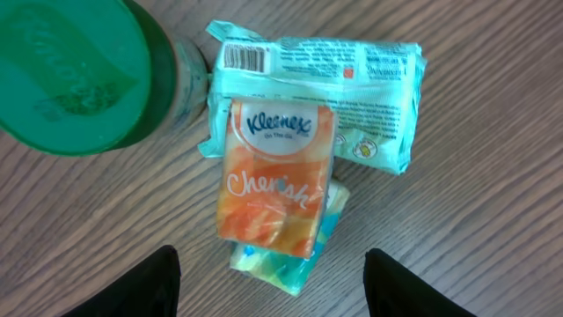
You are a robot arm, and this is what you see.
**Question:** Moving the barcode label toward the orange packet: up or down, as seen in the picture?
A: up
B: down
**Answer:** B: down

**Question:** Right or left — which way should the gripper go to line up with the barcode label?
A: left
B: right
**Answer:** A: left

